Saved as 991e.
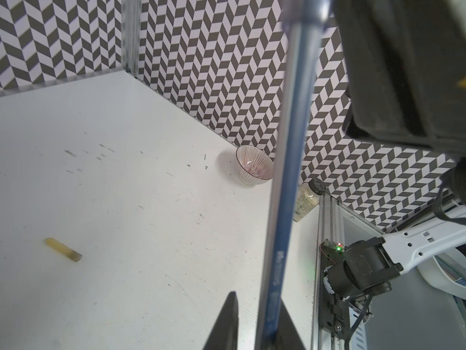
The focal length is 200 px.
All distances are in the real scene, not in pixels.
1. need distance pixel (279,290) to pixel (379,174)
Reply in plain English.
Just about 643 mm.
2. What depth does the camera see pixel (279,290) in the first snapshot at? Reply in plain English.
Looks like 67 mm.
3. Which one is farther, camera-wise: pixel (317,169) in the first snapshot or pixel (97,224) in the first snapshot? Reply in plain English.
pixel (317,169) in the first snapshot
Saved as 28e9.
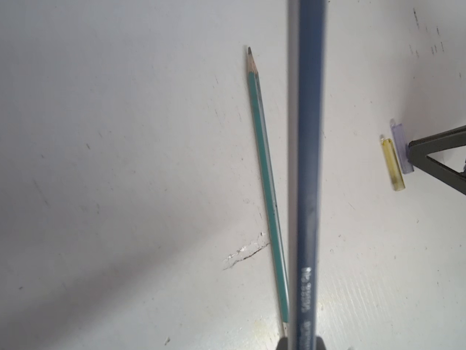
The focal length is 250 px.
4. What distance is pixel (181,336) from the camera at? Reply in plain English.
About 134 mm.
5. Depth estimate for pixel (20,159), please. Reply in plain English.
Maybe 127 mm.
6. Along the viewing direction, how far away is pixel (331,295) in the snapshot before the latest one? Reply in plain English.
Approximately 394 mm.
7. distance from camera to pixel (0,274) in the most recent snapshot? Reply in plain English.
Around 118 mm.
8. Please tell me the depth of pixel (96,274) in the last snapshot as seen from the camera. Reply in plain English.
The depth is 128 mm.
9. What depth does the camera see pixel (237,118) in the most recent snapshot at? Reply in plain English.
It's 168 mm away.
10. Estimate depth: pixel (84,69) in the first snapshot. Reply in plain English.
Roughly 534 mm.
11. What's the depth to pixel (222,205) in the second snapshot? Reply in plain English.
Estimated at 155 mm.
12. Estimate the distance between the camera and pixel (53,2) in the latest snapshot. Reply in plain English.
Pixel (53,2) in the latest snapshot sits about 143 mm away.
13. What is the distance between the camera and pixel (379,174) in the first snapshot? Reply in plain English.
Somewhere near 556 mm.
